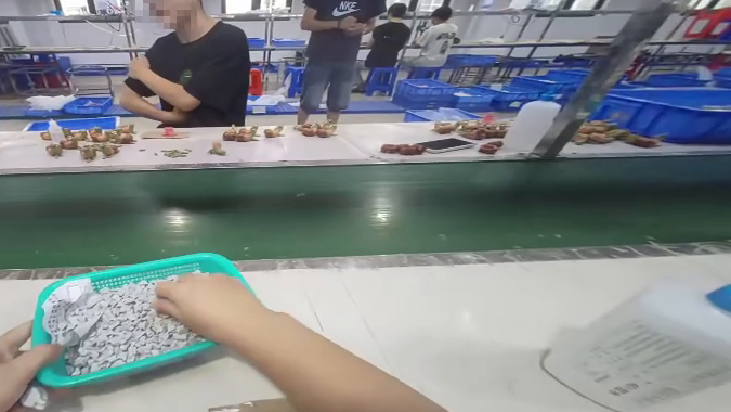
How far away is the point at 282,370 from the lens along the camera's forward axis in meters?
0.23

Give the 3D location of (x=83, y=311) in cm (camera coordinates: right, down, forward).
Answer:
(-28.5, 15.1, 27.6)

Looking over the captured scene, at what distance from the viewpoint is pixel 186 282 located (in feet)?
0.90

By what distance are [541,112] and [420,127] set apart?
0.33m

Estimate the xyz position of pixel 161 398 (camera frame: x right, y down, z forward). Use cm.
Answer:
(-17.6, 23.7, 26.3)

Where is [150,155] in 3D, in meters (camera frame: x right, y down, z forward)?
(-0.543, -0.183, 0.769)

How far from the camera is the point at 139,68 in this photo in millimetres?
1010

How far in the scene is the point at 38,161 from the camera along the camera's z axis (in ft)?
2.08

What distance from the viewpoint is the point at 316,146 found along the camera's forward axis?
3.299 feet

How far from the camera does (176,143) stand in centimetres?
85.9

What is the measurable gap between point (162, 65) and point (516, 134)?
1.12 m

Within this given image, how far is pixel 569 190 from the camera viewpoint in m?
1.35

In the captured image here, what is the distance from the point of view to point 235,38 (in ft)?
3.49

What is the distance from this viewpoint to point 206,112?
1.07 metres

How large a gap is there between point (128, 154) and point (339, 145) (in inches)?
23.26
